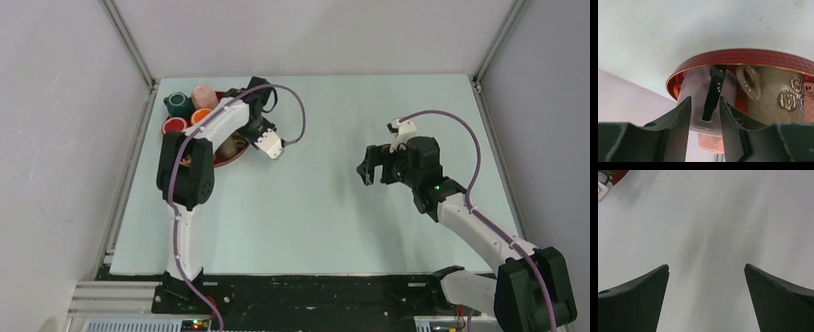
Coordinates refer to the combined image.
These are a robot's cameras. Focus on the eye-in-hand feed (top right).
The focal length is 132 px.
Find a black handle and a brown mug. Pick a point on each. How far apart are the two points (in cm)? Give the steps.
Black handle: pixel (714, 87), depth ≈ 13.6 cm
Brown mug: pixel (773, 97), depth ≈ 13.3 cm
Offset across the image ≈ 6.1 cm
Depth offset = 13.6 - 13.3 = 0.3 cm
Distance = √(offset across the image² + depth offset²) = √(6.1² + 0.3²) = 6.1 cm
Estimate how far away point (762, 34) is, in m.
0.125
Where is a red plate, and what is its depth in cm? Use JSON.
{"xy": [739, 57], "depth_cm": 13.7}
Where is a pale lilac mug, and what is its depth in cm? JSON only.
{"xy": [694, 84], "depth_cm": 16.4}
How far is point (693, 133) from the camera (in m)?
0.472
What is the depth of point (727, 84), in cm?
17.0
